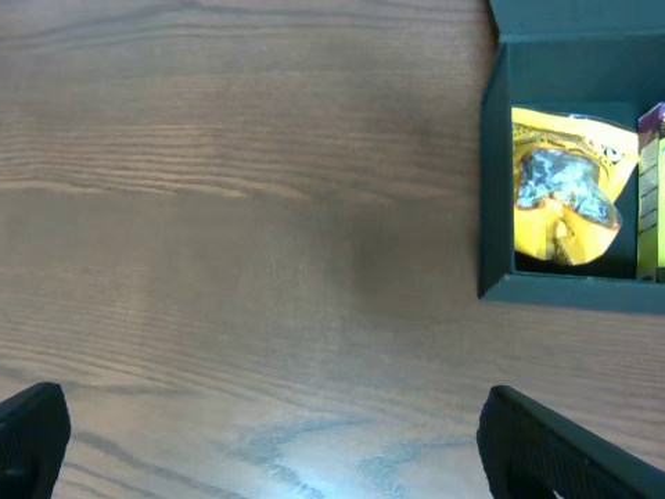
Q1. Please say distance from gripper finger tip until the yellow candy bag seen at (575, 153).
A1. Close to 336 mm.

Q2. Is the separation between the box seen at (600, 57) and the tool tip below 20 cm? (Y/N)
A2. N

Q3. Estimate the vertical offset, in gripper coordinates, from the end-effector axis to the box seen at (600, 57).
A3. It's 55 mm up.

